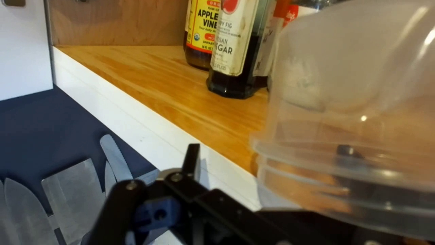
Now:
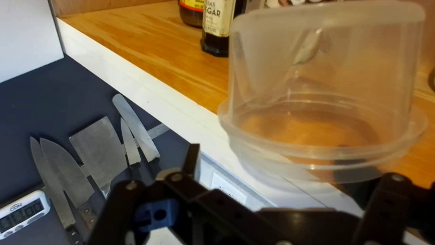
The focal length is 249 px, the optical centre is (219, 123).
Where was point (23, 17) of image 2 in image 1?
[15, 40]
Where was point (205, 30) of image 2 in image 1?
[213, 68]
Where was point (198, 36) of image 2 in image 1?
[203, 77]
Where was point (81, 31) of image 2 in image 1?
[76, 60]
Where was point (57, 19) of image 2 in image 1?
[54, 48]
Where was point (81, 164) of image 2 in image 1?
[50, 213]
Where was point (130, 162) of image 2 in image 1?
hidden
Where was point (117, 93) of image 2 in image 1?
[106, 133]
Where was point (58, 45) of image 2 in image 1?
[49, 75]
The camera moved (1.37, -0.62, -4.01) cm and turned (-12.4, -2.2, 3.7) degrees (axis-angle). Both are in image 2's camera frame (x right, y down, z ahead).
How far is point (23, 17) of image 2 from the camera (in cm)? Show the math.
Same point in image 1: (15, 40)
Lens distortion: small
Corrected for the turn = (15, 40) rotated by (12.4, 2.2, -3.7) degrees = (5, -7)
Parallax in y = -7 − 17 = -24 px
Pixels from centre = -7 − 123 = -130 px
Depth = (focal length × move down − pixels from centre × move ahead) ÷ parallax = (249 × (-0.62) − (-130) × (-4.01)) ÷ (-24) = (-154.38 − 521.3) ÷ (-24) = -675.68 ÷ (-24) = 28.2 cm
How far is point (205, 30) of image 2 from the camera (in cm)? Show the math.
Same point in image 1: (213, 68)
Lens distortion: small
Corrected for the turn = (213, 68) rotated by (12.4, 2.2, -3.7) degrees = (217, 8)
Parallax in y = 8 − 30 = -22 px
Pixels from centre = 8 − 123 = -115 px
Depth = (focal length × move down − pixels from centre × move ahead) ÷ parallax = (249 × (-0.62) − (-115) × (-4.01)) ÷ (-22) = (-154.38 − 461.15) ÷ (-22) = -615.53 ÷ (-22) = 28.0 cm
